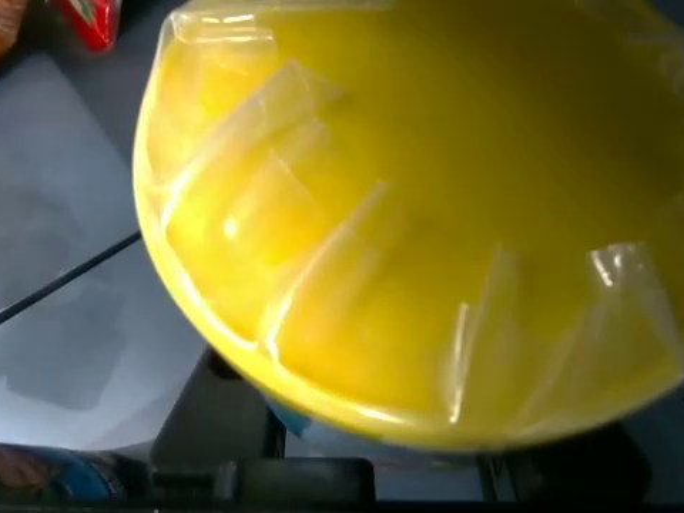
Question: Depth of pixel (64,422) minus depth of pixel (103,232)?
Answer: Approximately -4.8 cm

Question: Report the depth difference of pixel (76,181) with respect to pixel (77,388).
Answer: Approximately 5.8 cm

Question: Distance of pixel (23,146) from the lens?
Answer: Approximately 31.1 cm

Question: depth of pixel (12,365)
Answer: Approximately 24.5 cm

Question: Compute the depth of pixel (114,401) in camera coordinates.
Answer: Approximately 23.8 cm

